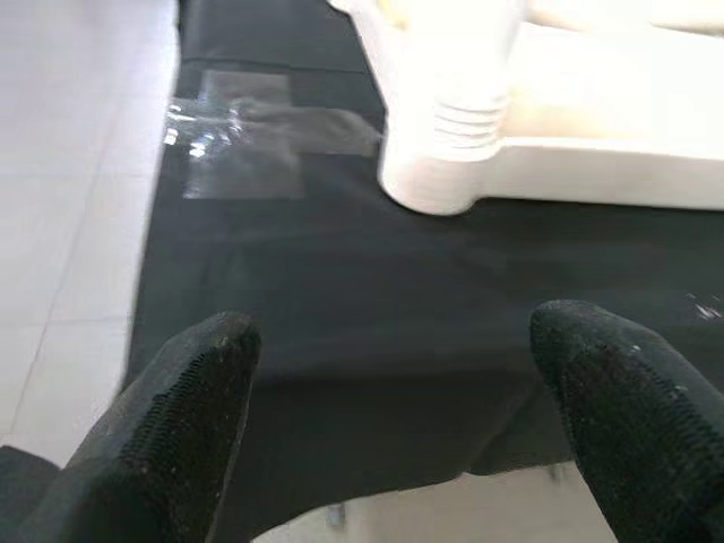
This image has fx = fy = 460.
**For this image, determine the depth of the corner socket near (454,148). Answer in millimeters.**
Approximately 223 millimeters.

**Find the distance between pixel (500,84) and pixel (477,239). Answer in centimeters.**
Close to 7.5 centimeters.

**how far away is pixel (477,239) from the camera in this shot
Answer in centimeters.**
Estimated at 23.6 centimeters.

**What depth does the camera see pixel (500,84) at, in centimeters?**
I'd estimate 20.5 centimeters.

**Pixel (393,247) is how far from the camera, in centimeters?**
Around 22.3 centimeters.

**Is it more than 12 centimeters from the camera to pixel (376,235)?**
Yes.

